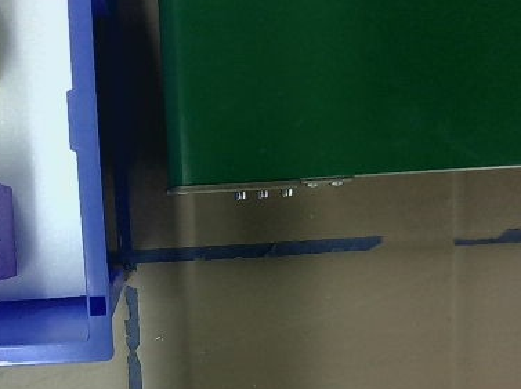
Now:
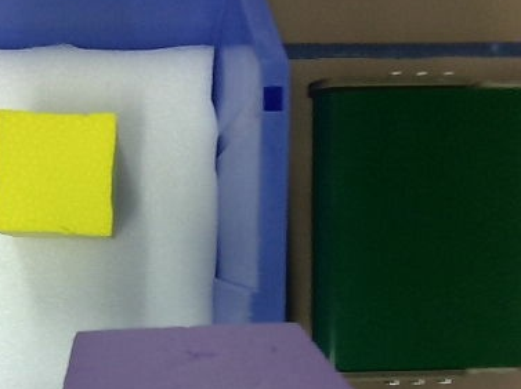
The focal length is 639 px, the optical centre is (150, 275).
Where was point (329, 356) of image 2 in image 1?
[178, 173]
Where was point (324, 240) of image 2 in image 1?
[169, 68]
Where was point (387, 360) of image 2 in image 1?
[228, 173]
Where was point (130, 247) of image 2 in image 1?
[13, 93]
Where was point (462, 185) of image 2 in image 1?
[290, 10]
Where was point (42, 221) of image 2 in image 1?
out of view
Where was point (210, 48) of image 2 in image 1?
out of view
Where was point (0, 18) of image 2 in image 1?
out of view
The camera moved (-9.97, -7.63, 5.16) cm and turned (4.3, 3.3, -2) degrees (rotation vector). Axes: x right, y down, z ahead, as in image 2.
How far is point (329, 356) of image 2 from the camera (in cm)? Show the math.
In image 1: (178, 173)
Lens distortion: small
With the camera's turn undone = (178, 173) rotated by (-4.3, -3.3, 2) degrees = (144, 222)
Shift in x = 144 - 329 = -185 px
Pixels from centre = 144 - 150 = -6 px
Depth = (focal length · move right - pixels from centre · move ahead) / shift = (639 · (-9.97) - (-6) · 5.16) / (-185) = (-6370.83 - (-30.96)) / (-185) = -6339.87 / (-185) = 34.3 cm
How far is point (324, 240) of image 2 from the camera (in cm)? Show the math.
In image 1: (169, 68)
Lens distortion: small
With the camera's turn undone = (169, 68) rotated by (-4.3, -3.3, 2) degrees = (138, 120)
Shift in x = 138 - 324 = -186 px
Pixels from centre = 138 - 150 = -12 px
Depth = (focal length · move right - pixels from centre · move ahead) / shift = (639 · (-9.97) - (-12) · 5.16) / (-186) = (-6370.83 - (-61.92)) / (-186) = -6308.91 / (-186) = 33.9 cm
